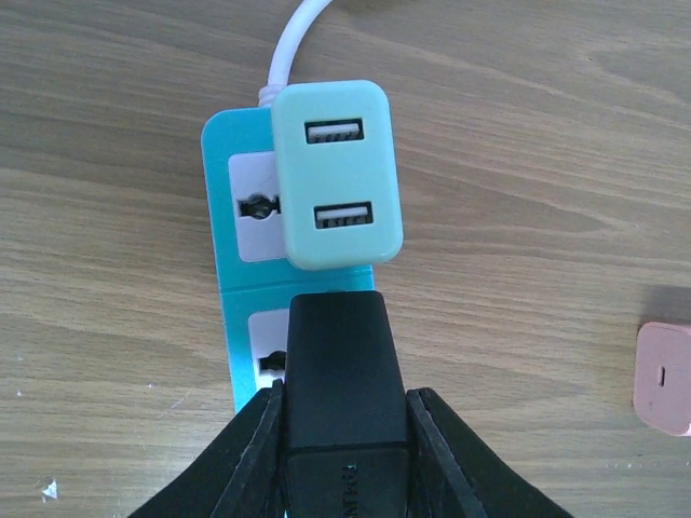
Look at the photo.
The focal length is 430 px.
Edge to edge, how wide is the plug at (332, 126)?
2.3 cm
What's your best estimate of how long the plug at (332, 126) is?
3.6 cm
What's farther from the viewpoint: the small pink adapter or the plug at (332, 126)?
The small pink adapter
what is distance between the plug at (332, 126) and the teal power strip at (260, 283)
5.2 cm
